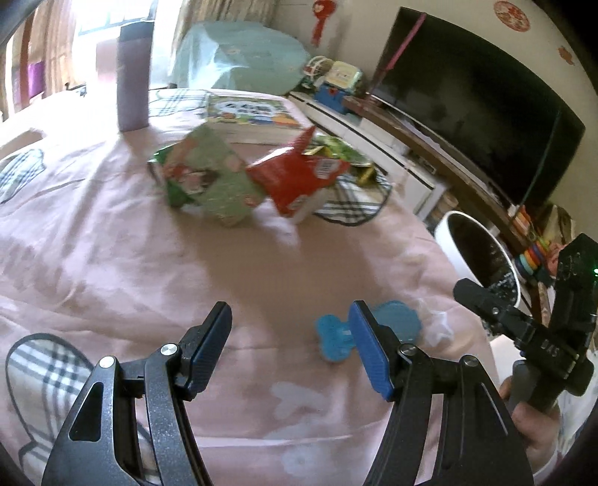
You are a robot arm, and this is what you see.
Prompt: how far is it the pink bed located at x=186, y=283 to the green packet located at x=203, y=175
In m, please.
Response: 0.086 m

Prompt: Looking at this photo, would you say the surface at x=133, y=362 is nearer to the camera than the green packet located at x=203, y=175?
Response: yes

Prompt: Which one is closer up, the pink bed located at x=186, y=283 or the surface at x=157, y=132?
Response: the pink bed located at x=186, y=283

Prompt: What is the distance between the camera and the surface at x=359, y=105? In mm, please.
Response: 1070 mm

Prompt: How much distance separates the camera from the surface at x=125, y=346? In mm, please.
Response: 117 mm

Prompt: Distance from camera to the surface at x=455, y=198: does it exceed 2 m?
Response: no

